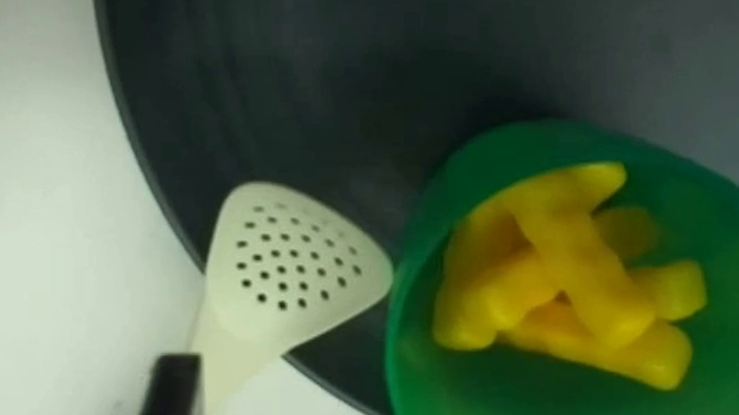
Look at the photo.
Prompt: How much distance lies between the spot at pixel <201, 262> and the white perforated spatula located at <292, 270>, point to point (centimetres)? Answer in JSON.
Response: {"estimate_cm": 2.3}

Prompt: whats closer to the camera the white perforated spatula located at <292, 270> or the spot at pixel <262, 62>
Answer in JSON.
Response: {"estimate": "white perforated spatula located at <292, 270>"}

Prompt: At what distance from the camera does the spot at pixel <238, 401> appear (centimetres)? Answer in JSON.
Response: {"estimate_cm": 28.8}

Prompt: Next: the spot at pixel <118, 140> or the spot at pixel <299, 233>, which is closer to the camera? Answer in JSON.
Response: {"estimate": "spot at pixel <299, 233>"}

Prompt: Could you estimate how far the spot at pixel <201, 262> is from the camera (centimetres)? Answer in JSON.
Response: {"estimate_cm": 22.8}

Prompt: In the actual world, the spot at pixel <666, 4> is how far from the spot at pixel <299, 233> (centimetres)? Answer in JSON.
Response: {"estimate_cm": 11.1}

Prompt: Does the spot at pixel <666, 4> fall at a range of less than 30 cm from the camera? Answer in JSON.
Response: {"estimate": true}

